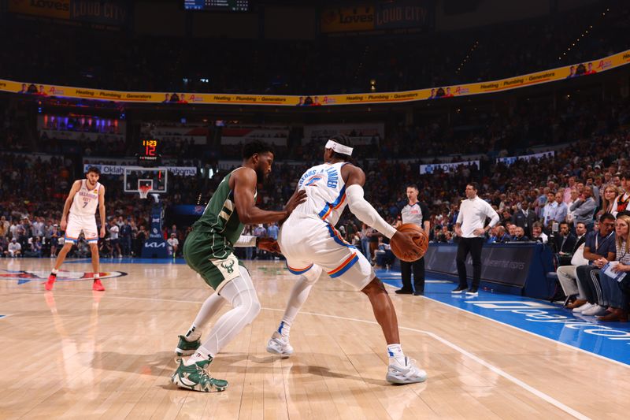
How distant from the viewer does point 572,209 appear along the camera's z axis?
10172 millimetres

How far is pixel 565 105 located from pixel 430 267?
1982 centimetres

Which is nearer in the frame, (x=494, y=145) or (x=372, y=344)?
(x=372, y=344)

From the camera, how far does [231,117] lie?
1486 inches

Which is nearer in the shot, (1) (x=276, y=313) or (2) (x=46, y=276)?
(1) (x=276, y=313)

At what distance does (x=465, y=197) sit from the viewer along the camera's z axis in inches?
969

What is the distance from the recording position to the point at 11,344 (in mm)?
4859

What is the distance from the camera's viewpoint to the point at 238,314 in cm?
362

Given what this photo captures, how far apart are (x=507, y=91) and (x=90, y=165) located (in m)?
24.6

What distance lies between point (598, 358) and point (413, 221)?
507 cm

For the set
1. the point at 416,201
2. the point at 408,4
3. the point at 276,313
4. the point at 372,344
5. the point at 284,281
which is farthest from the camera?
the point at 408,4

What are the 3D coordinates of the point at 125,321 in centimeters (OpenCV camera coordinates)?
(-222, 131, 631)

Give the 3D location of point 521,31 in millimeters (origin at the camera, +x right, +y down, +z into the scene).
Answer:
(12636, -10927, 32906)

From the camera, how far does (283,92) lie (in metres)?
36.1

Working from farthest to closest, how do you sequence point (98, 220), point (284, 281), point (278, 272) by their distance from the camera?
point (98, 220) → point (278, 272) → point (284, 281)

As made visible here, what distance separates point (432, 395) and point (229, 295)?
1509 millimetres

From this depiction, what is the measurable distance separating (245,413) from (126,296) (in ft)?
21.1

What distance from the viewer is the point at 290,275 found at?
46.7ft

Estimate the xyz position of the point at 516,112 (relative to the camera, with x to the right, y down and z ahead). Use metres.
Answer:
(11.94, -5.79, 31.94)

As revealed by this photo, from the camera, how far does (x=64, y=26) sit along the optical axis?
35.9 m

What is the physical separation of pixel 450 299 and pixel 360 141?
91.0 feet

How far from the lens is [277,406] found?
319 centimetres

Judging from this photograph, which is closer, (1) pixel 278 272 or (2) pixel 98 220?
(1) pixel 278 272
